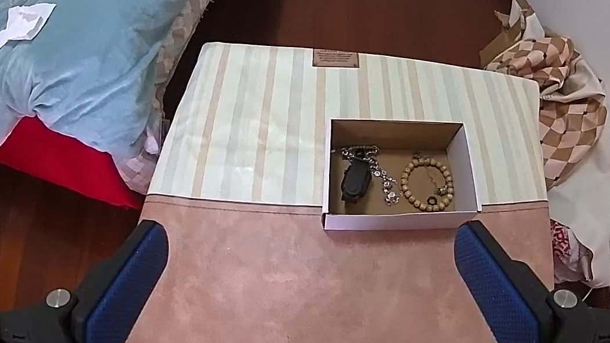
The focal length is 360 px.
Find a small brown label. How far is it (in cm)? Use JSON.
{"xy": [340, 59], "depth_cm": 57.6}
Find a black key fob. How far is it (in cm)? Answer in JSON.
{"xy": [356, 180], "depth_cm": 40.6}
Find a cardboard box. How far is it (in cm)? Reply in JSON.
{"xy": [443, 140], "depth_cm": 46.1}
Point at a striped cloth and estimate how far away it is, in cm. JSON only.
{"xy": [246, 138], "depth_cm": 50.1}
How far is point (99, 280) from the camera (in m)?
0.07
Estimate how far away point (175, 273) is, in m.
0.40
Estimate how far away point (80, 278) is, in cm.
76.3
